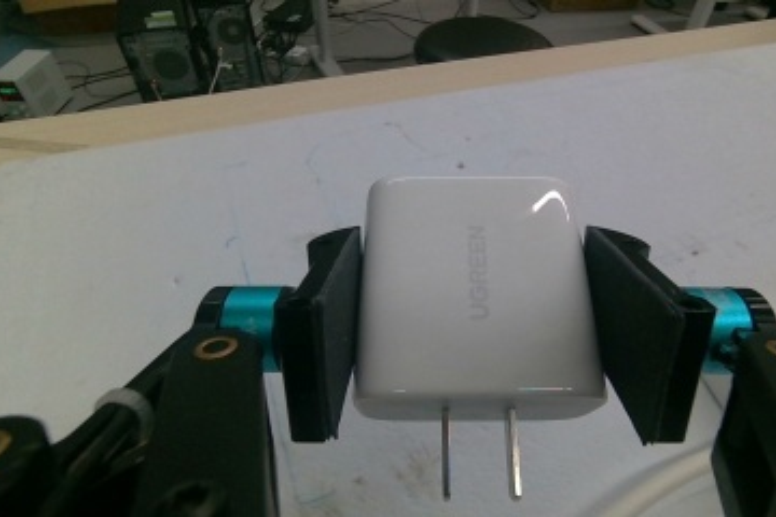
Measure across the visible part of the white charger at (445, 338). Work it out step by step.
Actual size ~ 3.9 cm
Endpoints: (361, 338), (593, 338)
Size in pixels = 593 - 361 = 232 px
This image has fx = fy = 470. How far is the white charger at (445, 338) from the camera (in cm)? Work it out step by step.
Depth = focal length * actual size / size in pixels = 470 * 3.9 / 232 = 7.9 cm
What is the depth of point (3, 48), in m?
1.78
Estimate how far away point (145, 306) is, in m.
0.22
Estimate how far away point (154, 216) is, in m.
0.26
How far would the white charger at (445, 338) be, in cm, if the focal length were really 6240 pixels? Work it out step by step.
Depth = focal length * actual size / size in pixels = 6240 * 3.9 / 232 = 104.9 cm
